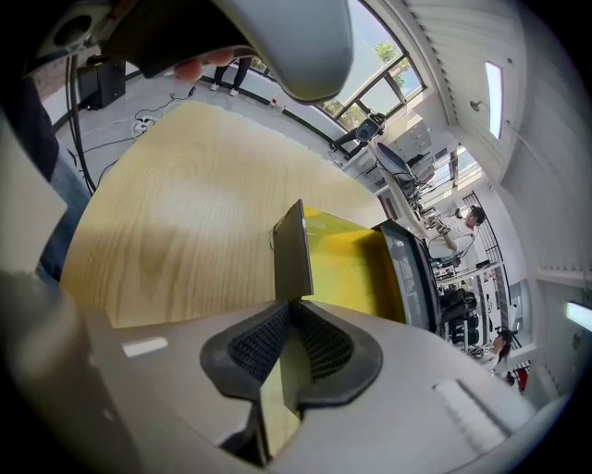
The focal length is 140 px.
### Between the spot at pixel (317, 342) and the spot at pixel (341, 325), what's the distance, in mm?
It's about 27 millimetres.

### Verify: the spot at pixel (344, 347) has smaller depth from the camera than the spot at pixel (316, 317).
yes

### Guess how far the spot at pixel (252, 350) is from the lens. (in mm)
Depth: 66 millimetres.

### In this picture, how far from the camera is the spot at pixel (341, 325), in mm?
Depth: 71 millimetres.

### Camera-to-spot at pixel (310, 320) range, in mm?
The spot at pixel (310, 320) sits about 93 millimetres away.

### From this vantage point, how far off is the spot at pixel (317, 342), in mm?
It's about 82 millimetres away.

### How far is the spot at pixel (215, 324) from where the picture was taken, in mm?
It's roughly 65 millimetres from the lens.

